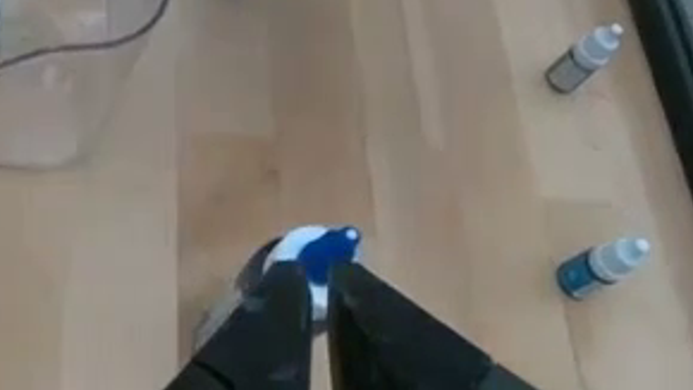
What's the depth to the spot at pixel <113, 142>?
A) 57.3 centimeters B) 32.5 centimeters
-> B) 32.5 centimeters
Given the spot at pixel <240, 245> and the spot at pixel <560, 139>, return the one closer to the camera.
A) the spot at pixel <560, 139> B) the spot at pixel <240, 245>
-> B) the spot at pixel <240, 245>
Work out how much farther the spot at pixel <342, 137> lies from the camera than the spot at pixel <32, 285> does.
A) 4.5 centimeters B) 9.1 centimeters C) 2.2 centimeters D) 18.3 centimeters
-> B) 9.1 centimeters
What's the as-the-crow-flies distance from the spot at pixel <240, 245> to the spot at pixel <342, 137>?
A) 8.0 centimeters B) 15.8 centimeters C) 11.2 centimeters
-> A) 8.0 centimeters
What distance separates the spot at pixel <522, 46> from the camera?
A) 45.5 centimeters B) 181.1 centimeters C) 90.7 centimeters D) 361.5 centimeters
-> A) 45.5 centimeters
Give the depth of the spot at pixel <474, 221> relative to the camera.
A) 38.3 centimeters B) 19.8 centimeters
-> A) 38.3 centimeters
